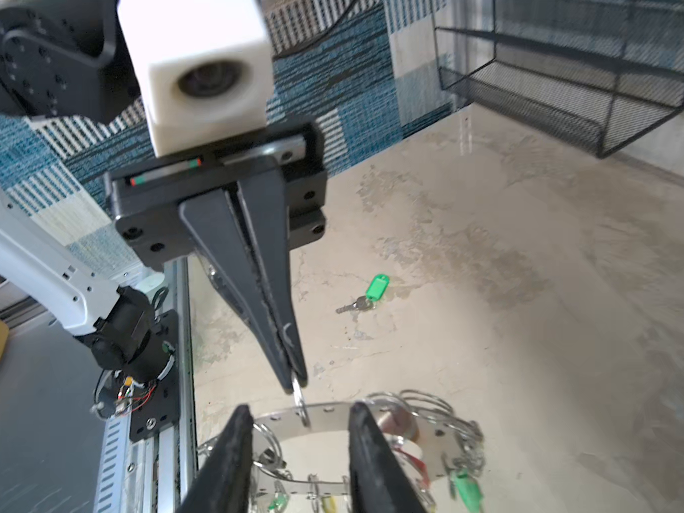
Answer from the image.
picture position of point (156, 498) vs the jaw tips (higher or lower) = lower
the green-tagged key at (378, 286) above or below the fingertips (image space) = above
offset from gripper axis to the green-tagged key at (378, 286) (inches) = right: 4.6 / down: 7.8
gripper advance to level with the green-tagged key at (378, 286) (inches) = 13.7
